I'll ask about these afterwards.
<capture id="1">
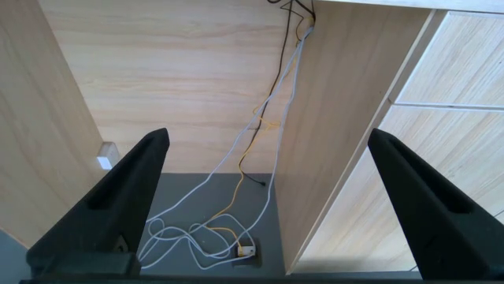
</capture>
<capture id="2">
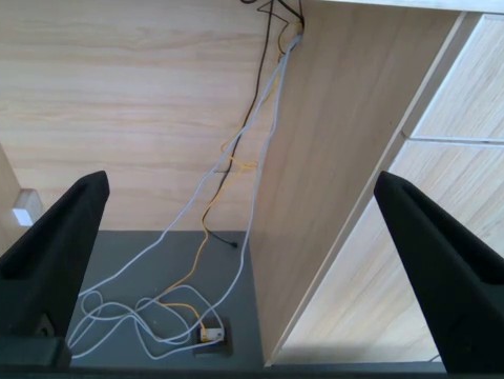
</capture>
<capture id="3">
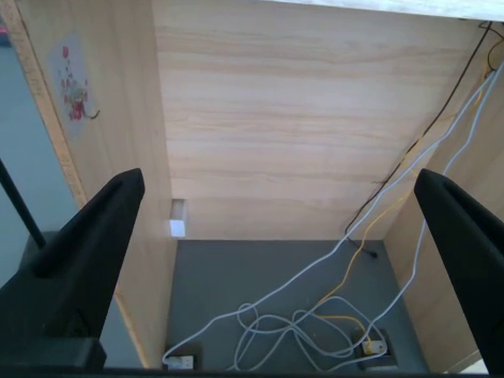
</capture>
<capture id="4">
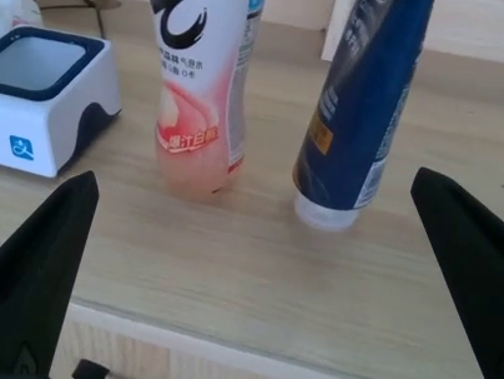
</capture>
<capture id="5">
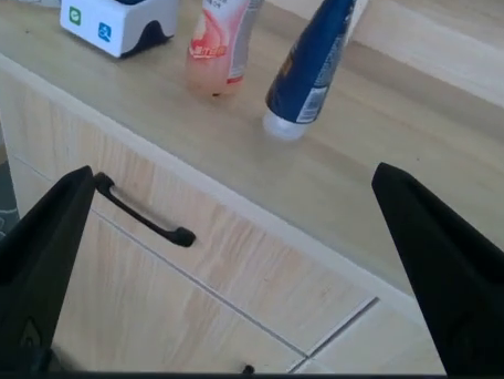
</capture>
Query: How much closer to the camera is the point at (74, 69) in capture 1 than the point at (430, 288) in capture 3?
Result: 16.1 centimeters
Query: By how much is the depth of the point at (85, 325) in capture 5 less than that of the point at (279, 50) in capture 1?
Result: 12.5 centimeters
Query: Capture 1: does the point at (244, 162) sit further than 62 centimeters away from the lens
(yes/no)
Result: yes
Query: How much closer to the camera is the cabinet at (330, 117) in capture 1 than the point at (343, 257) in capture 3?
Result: 61.0 centimeters
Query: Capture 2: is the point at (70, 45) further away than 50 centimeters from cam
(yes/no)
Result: yes
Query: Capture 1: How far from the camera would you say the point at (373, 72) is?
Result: ~45.1 centimeters
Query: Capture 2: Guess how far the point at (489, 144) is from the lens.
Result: ~41.8 centimeters
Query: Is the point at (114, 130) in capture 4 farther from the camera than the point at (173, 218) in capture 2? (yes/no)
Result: no
